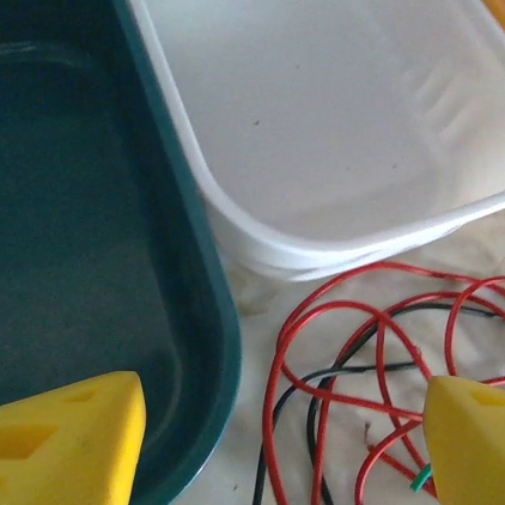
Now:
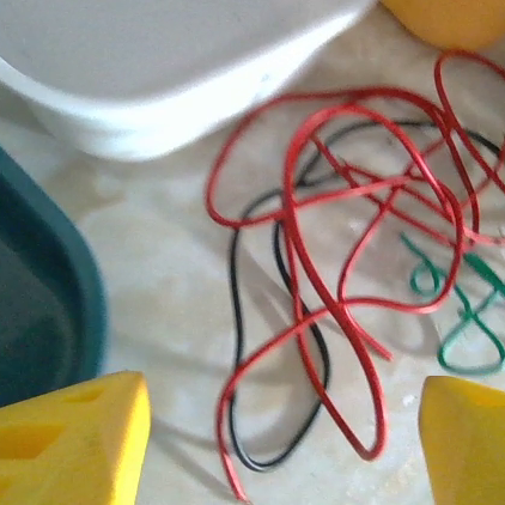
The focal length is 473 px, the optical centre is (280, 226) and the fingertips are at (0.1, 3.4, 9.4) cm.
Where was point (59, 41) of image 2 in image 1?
[242, 162]
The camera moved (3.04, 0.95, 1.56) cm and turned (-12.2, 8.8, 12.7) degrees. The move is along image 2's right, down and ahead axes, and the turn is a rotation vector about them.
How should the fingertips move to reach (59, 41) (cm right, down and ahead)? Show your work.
In image 1: (242, 162)
Lens distortion: small
Without the rotation = (242, 162) rotated by (12.2, -8.8, -12.7) degrees = (138, 72)
Disparity in x = 138 - 59 = 79 px
Pixels from centre = 138 - 280 = -142 px
Depth = (focal length * move right - pixels from centre * move ahead) / disparity = (473 * 3.04 - (-142) * 1.56) / 79 = (1437.92 - (-221.52)) / 79 = 1659.44 / 79 = 21.0 cm
Right of the camera = (x - centre x) * depth / focal length = (59 - 280) * 21.0 / 473 = -9.8 cm
Down from the camera = (y - centre y) * depth / focal length = (41 - 226) * 21.0 / 473 = -8.2 cm
From the fingertips = (right, down, depth) - fingertips = (-9.8, -8.2, 21.0) - (0.1, 3.4, 9.4) = (-9.9, -11.6, 11.6) cm
Would closing now pinch that exact spot? no
